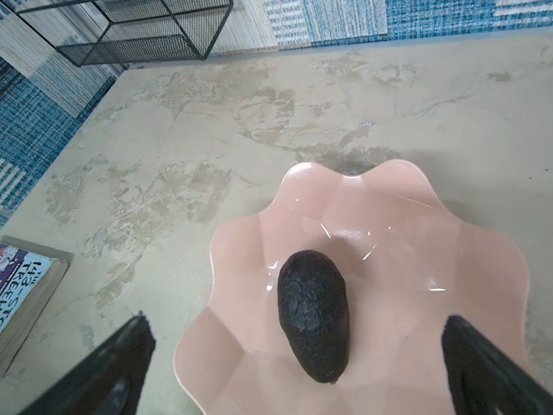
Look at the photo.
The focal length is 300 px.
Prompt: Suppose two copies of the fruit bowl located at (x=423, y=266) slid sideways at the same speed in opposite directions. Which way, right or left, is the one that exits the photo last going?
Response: left

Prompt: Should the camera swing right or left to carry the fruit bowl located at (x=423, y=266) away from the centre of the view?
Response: left

